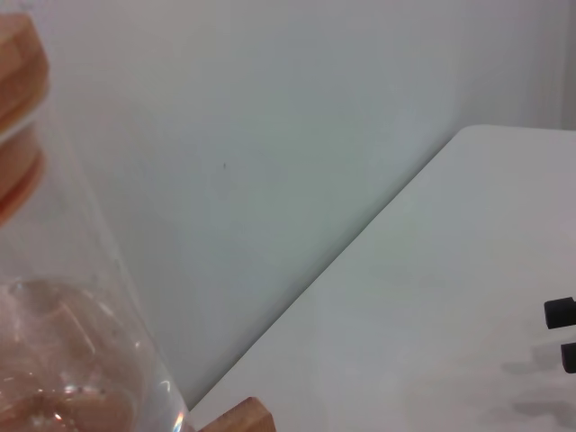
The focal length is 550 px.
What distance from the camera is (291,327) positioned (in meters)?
0.48

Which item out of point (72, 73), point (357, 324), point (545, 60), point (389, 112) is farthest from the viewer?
point (545, 60)

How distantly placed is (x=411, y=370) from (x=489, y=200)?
0.25 meters

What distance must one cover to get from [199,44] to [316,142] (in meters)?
0.16

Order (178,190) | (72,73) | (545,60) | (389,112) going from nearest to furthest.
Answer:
(72,73), (178,190), (389,112), (545,60)

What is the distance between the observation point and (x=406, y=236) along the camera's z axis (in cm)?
55.9

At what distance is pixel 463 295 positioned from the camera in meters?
0.47

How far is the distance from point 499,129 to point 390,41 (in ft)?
0.80

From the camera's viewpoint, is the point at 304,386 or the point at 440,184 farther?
the point at 440,184

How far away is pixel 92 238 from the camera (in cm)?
34.1

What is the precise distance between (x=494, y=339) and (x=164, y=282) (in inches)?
10.01

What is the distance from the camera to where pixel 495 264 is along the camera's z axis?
1.634ft

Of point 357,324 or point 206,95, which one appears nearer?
point 206,95

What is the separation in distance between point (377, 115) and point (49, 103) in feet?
1.16

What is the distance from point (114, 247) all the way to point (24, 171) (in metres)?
0.24

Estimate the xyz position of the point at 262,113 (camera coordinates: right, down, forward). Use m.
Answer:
(-0.016, -0.084, 0.438)

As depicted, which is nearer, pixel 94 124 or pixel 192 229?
pixel 94 124

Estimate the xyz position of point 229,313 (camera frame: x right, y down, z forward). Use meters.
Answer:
(-0.044, 0.079, 0.454)

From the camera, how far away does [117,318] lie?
36.8cm

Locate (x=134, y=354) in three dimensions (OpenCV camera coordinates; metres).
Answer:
(-0.101, 0.093, 0.377)

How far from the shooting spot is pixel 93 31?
1.039ft

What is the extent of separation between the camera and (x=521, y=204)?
1.865 feet

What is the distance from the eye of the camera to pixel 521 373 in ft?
1.29
